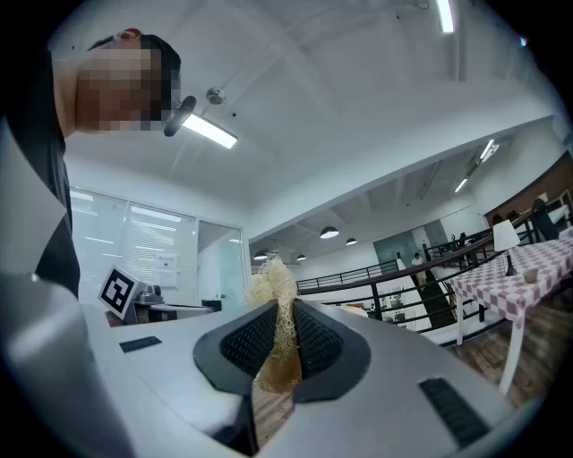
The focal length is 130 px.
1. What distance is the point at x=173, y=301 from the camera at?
1.3 m.
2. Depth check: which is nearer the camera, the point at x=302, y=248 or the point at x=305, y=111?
The point at x=305, y=111.
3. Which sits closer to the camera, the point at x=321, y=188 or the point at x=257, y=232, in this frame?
The point at x=321, y=188.
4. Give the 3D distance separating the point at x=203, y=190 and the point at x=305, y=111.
2.4 m.
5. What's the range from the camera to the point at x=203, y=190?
2.3 m.
